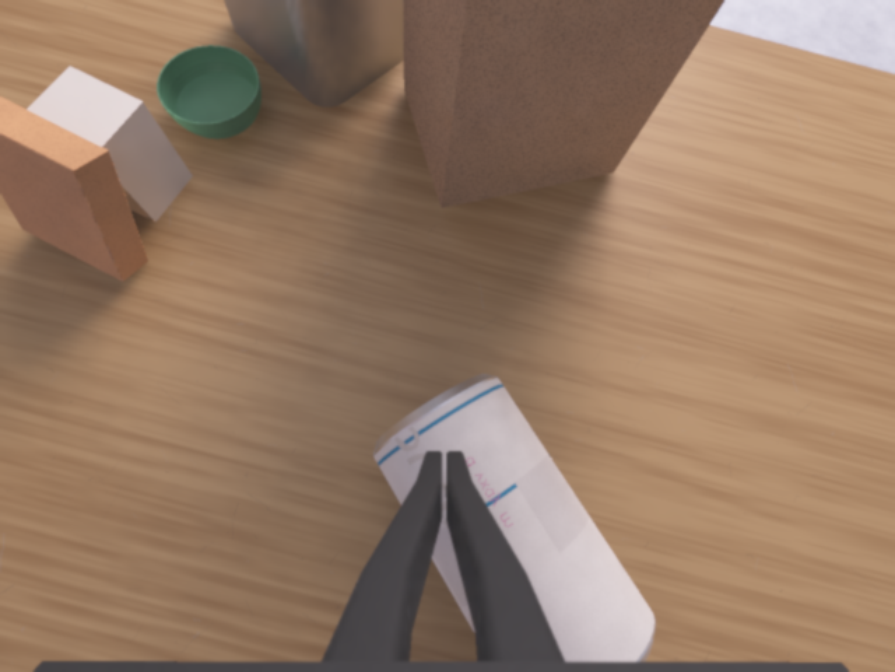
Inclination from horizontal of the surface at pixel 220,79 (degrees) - 1 degree
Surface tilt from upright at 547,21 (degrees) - 0 degrees
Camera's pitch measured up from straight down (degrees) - 18 degrees
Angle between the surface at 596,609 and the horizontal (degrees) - 15 degrees
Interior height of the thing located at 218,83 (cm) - 1.6 cm
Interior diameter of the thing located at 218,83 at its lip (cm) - 5.5 cm
